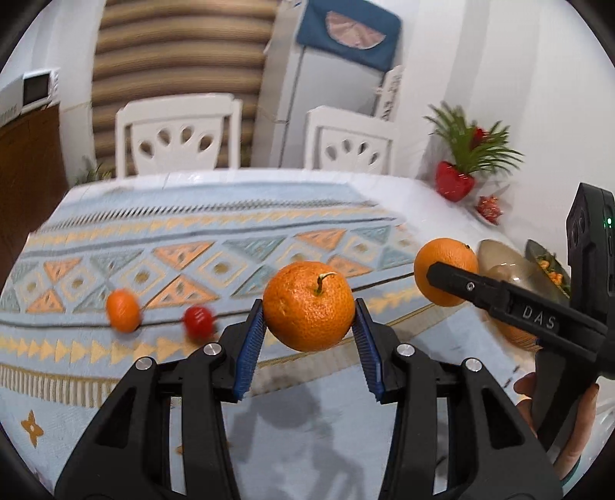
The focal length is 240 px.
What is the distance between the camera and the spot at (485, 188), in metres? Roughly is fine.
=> 0.69
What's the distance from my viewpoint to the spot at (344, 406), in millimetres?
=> 174
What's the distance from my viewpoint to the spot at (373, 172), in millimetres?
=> 796
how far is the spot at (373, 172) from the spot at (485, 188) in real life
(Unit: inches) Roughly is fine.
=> 18
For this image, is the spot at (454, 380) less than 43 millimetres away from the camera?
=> Nope.
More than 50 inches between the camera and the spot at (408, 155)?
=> Nope.
